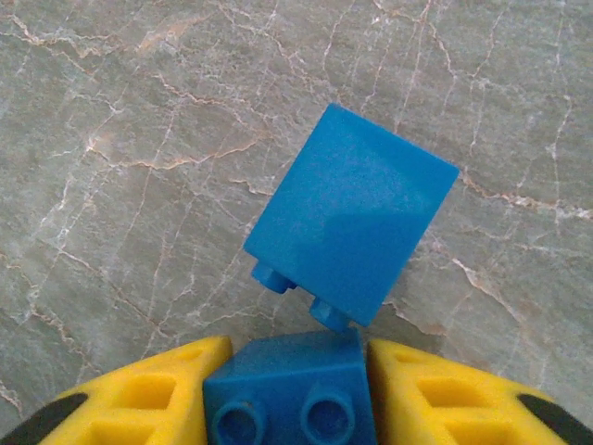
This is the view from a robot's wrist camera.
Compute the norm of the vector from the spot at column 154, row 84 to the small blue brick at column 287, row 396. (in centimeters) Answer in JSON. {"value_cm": 10.8}
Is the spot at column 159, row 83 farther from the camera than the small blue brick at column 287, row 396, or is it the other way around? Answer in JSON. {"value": "spot at column 159, row 83"}
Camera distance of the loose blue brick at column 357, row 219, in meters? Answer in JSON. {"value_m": 0.076}
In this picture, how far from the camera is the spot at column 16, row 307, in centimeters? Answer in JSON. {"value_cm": 12.1}
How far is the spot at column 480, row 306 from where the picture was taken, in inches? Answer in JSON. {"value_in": 3.9}
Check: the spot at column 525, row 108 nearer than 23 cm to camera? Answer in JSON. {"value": true}
